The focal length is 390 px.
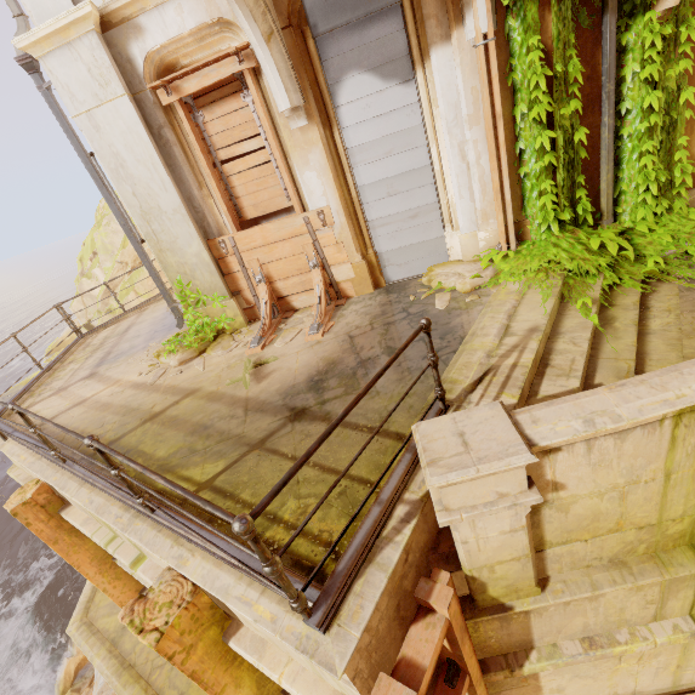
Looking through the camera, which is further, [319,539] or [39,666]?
[39,666]

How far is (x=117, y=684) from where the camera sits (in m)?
7.98

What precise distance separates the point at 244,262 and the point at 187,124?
215cm

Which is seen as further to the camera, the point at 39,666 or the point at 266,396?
the point at 39,666

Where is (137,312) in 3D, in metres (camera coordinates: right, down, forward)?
(-5.95, -0.99, 11.33)

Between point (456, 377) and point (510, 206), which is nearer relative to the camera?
point (456, 377)

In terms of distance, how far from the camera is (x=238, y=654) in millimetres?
3530

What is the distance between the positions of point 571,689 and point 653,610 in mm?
1424

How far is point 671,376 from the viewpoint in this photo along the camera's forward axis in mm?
2306

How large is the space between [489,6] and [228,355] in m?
5.77

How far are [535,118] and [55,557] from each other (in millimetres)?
22632

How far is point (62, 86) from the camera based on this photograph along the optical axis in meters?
5.77

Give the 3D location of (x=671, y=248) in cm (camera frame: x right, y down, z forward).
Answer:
(473, -145, 552)

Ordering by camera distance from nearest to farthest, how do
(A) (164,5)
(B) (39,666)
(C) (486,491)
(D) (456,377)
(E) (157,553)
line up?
(C) (486,491) → (E) (157,553) → (D) (456,377) → (A) (164,5) → (B) (39,666)

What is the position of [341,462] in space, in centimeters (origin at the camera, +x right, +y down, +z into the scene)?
(-5, 105, 350)

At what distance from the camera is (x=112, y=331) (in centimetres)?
1032

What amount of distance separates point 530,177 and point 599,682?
6.03 meters

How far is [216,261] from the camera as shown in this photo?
7060mm

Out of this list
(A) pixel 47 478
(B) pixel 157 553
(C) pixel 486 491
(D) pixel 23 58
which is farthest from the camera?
(D) pixel 23 58

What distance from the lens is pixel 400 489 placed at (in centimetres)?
291

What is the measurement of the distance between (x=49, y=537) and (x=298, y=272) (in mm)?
5484

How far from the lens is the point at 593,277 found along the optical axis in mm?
5182

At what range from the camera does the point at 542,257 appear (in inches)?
213
